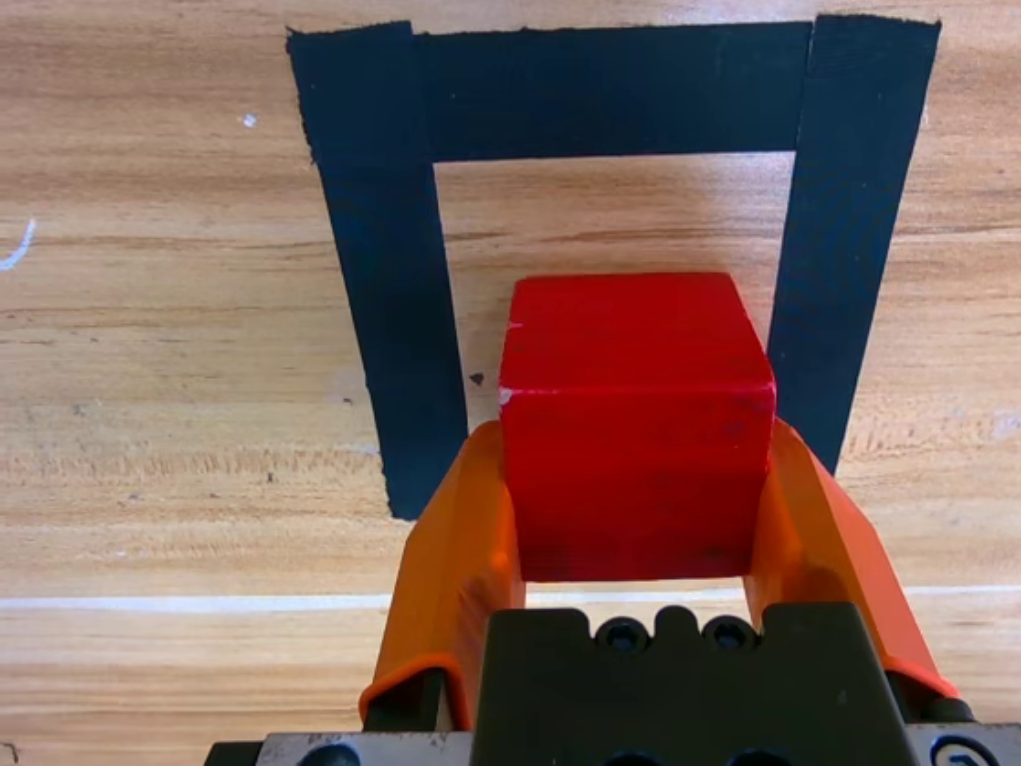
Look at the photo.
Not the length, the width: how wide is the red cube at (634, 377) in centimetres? 4.0
